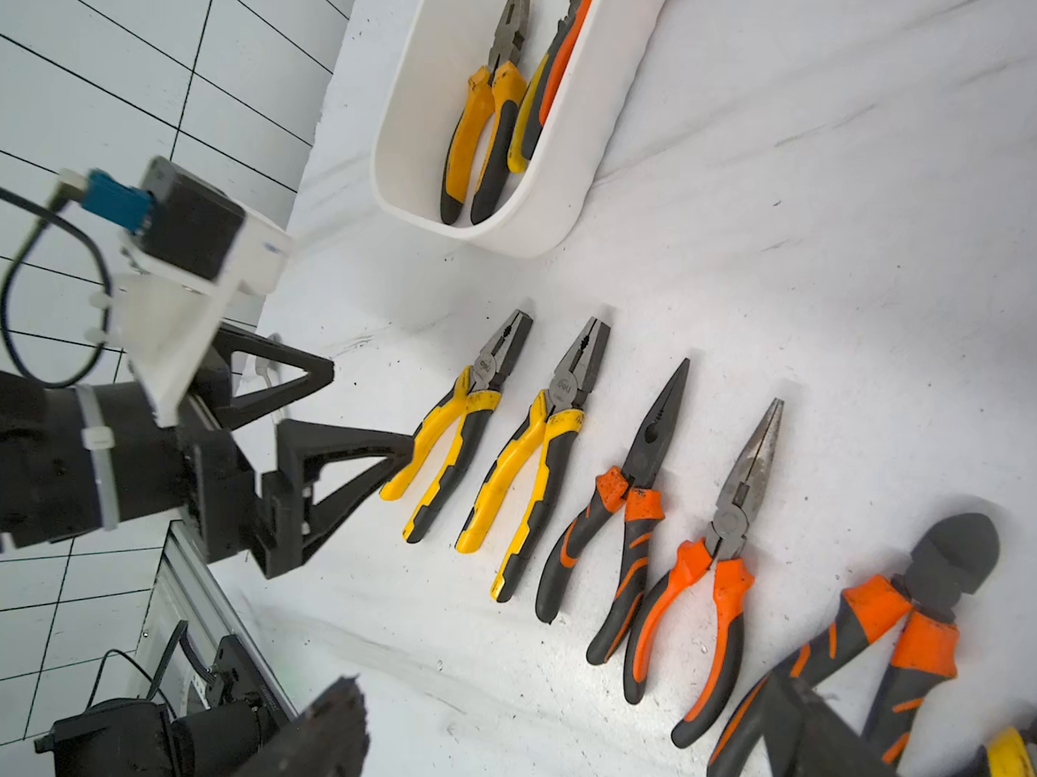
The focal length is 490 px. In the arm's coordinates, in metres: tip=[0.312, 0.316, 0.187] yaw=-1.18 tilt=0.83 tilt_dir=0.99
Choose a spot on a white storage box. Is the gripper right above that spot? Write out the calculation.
White storage box: at (453, 25)
Where the gripper would land: (754, 602)
Error right in the image ≈ -0.174 m
Error up in the image ≈ 0.372 m
Image right, in the arm's axes = (cos(yaw), sin(yaw)) = (cos(-1.18), sin(-1.18)) = (0.381, -0.925)
Image up, in the arm's axes = (-sin(yaw), cos(yaw)) = (0.925, 0.381)
Move = error right × image right + error up × image up = -0.174 × (0.381, -0.925) + 0.372 × (0.925, 0.381) = (0.278, 0.303) m
New position = tip + move = (0.312, 0.316) + (0.278, 0.303) = (0.590, 0.619) m
Length of the move = √(0.278² + 0.303²) = 0.411 m
Lined up (within 0.02 m)? 0.411 ≥ 0.02, so no
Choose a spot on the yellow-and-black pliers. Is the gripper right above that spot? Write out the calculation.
Yellow-and-black pliers: at (473, 399)
Where the gripper would land: (754, 602)
Error right in the image ≈ -0.173 m
Error up in the image ≈ 0.115 m
Image right, in the arm's axes = (cos(yaw), sin(yaw)) = (cos(-1.18), sin(-1.18)) = (0.381, -0.925)
Image up, in the arm's axes = (-sin(yaw), cos(yaw)) = (0.925, 0.381)
Move = error right × image right + error up × image up = -0.173 × (0.381, -0.925) + 0.115 × (0.925, 0.381) = (0.040, 0.204) m
New position = tip + move = (0.312, 0.316) + (0.040, 0.204) = (0.352, 0.520) m
Length of the move = √(0.040² + 0.204²) = 0.208 m
Lined up (within 0.02 m)? 0.208 ≥ 0.02, so no
